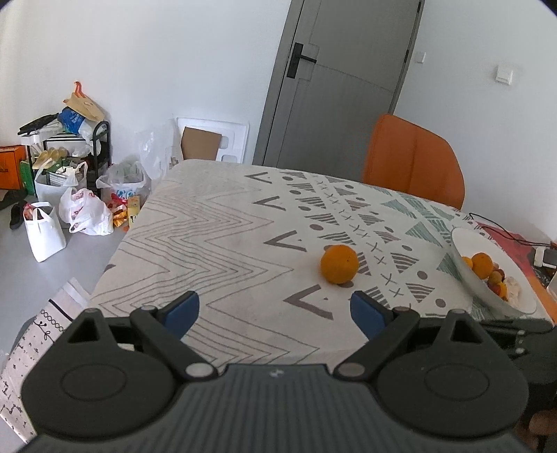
Looking through the camera, the orange chair located at [414, 160] is about 79cm away.
The patterned tablecloth located at [216, 237] lies at roughly 27cm from the camera.
Between the grey door located at [341, 80] and the white bowl located at [467, 268], the lens is nearest to the white bowl.
The distance from the camera to the cluttered rack located at [70, 167] is 108cm.
Of the two, the spot at [100, 197] and the spot at [438, 137], the farther is the spot at [100, 197].
Between the spot at [222, 259] and the spot at [142, 113], the greater distance from the camera belongs to the spot at [142, 113].
